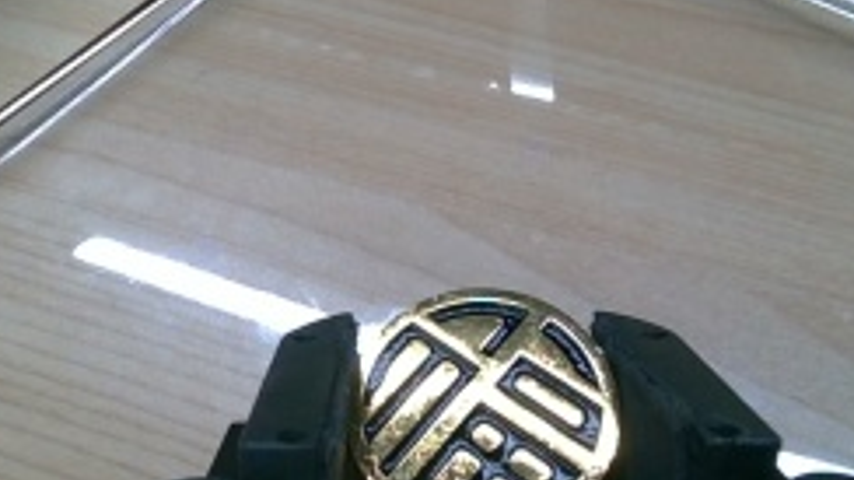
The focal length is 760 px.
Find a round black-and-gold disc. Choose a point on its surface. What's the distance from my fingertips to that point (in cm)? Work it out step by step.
Where the fingertips would meet: at (468, 363), depth ≈ 11.2 cm
Round black-and-gold disc: at (488, 387), depth ≈ 8.5 cm
Forward = object depth - fingertip depth = 8.5 - 11.2 = -2.7 cm
Right of the fingertips ≈ 0.0 cm
Down from the fingertips ≈ 0.1 cm
Total distance = √(forward² + right² + down²) = √((-2.7)² + 0.0² + 0.1²) = 2.7 cm
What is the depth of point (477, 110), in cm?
15.6
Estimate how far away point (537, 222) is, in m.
0.142
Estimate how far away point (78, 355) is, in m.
0.135
